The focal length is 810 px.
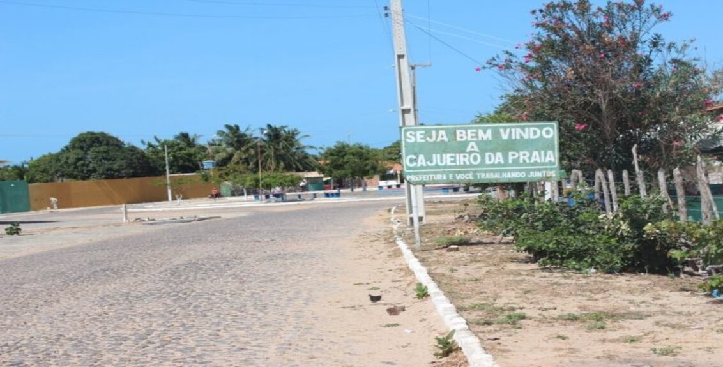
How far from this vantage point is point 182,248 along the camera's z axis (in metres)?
19.3

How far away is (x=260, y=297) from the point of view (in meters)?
10.6

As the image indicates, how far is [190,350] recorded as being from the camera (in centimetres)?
725

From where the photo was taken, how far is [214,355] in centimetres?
701

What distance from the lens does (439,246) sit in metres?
15.6

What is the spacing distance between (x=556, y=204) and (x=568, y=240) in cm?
145

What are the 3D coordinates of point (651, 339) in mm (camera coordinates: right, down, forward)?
(2307, 1244, 6465)

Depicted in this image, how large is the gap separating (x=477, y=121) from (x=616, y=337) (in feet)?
56.2

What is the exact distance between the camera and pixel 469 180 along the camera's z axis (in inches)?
567

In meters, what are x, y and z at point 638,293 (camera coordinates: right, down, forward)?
(2.96, 1.18, 8.70)

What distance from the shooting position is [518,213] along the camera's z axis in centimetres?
1343

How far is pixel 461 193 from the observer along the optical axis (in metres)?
59.6

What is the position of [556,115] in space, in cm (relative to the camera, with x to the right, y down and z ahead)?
(362, -127, 1508)

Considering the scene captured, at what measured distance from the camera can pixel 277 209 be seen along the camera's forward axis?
147 feet

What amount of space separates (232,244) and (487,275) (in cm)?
1026

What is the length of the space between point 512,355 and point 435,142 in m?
8.41

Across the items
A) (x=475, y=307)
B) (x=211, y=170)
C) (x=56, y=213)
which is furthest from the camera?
(x=211, y=170)

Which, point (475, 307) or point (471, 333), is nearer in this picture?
point (471, 333)

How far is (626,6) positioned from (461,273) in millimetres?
6456

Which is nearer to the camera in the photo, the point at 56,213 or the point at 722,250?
the point at 722,250

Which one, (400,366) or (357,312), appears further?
(357,312)

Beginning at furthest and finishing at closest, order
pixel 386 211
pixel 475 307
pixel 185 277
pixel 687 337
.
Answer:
pixel 386 211 → pixel 185 277 → pixel 475 307 → pixel 687 337

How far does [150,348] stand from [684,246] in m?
6.41
